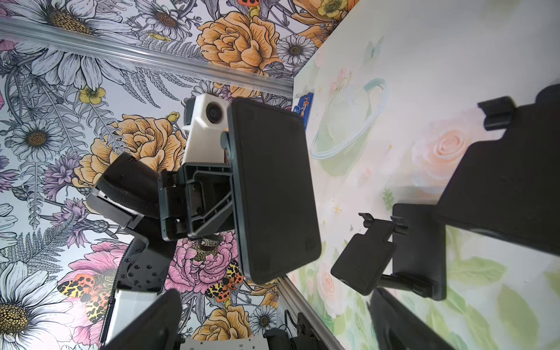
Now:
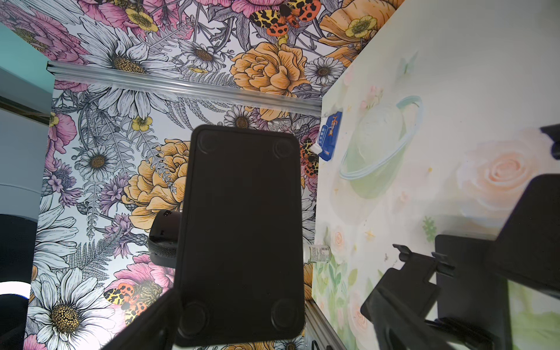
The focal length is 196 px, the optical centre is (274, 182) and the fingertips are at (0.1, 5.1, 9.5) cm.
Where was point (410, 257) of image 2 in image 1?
[372, 223]
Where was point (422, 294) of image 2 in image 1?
[382, 251]
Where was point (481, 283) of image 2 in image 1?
[426, 240]
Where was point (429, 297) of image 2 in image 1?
[387, 252]
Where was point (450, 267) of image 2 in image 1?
[404, 228]
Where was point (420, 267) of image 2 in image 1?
[381, 229]
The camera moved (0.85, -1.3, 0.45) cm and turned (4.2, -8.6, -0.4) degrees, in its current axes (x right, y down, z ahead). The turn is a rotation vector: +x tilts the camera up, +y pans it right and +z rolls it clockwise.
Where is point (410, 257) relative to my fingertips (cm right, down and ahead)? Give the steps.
Same point in image 1: (372, 223)
Lens distortion: small, but non-square pixels can throw off triangulation
Depth ~ 24.3 cm
Right of the camera ~ 16.8 cm
Down from the camera ~ 8.6 cm
From the fingertips = (right, down, depth) - fingertips = (16.8, 8.6, 24.3) - (0.1, 5.1, 9.5) = (16.7, 3.5, 14.8) cm
Would the fingertips close on that exact spot? no
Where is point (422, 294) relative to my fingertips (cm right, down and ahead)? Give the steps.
Same point in image 1: (382, 251)
Lens distortion: small, but non-square pixels can throw off triangulation
Depth ~ 20.1 cm
Right of the camera ~ 15.2 cm
Down from the camera ~ 10.6 cm
From the fingertips = (right, down, depth) - fingertips = (15.2, 10.6, 20.1) - (0.1, 5.1, 9.5) = (15.1, 5.5, 10.6) cm
Would the fingertips close on that exact spot? no
